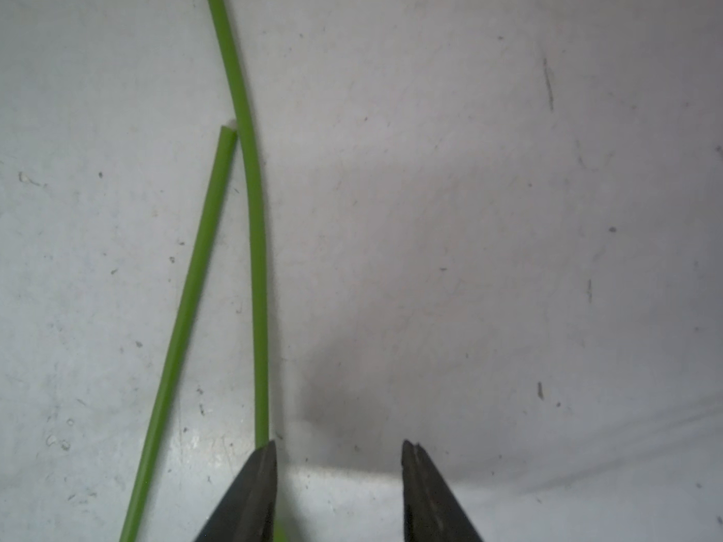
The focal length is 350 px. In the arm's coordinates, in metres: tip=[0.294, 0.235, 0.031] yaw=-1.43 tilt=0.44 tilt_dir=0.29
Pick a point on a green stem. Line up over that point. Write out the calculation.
Green stem: pixel (225, 142)
Spot straight below the gripper: (345, 435)
Gap right in the image ≈ -0.037 m
Gap up in the image ≈ 0.087 m
Image right, in the arm's axes = (cos(yaw), sin(yaw)) = (cos(-1.43), sin(-1.43)) = (0.140, -0.990)
Image up, in the arm's axes = (-sin(yaw), cos(yaw)) = (0.990, 0.140)
Move = gap right × image right + gap up × image up = -0.037 × (0.140, -0.990) + 0.087 × (0.990, 0.140) = (0.081, 0.049) m
New position = tip + move = (0.294, 0.235) + (0.081, 0.049) = (0.375, 0.284) m
Length of the move = √(0.081² + 0.049²) = 0.095 m
Lined up before the move (within 0.02 m)? 0.095 ≥ 0.02, so no
